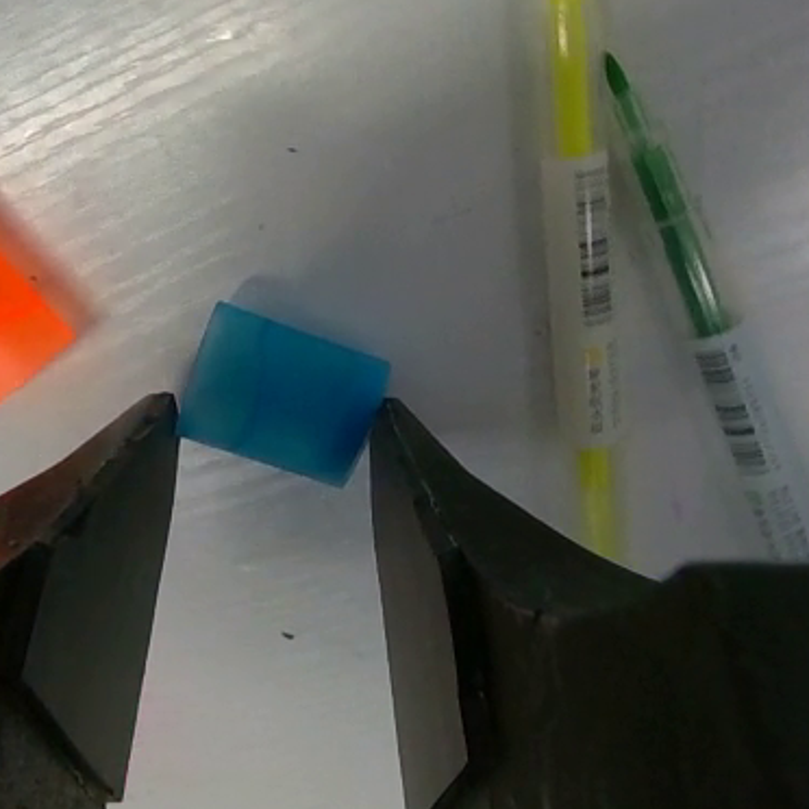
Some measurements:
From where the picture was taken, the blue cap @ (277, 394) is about 5.7 inches away.
